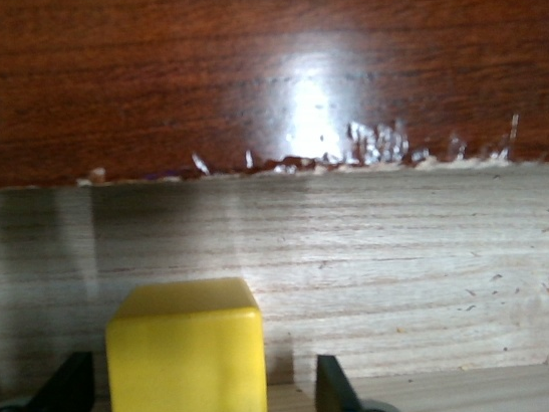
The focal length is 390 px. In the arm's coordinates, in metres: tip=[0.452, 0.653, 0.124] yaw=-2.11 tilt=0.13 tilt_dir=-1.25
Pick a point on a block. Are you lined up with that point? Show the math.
Block: at (186, 360)
Spot straight below the gripper: (208, 365)
Error right in the image ≈ -0.008 m
Error up in the image ≈ 0.019 m
Image right, in the arm's axes = (cos(yaw), sin(yaw)) = (cos(-2.11), sin(-2.11)) = (-0.513, -0.858)
Image up, in the arm's axes = (-sin(yaw), cos(yaw)) = (0.858, -0.513)
Move = error right * image right + error up * image up = -0.008 * (-0.513, -0.858) + 0.019 * (0.858, -0.513) = (0.020, -0.003) m
Target = tip + move = (0.452, 0.653) + (0.020, -0.003) = (0.472, 0.650) m
Length of the move = sqrt(0.020^2 + (-0.003)^2) = 0.02022 m
Lined up (within 0.02 m)? 0.02022 >= 0.02, so no
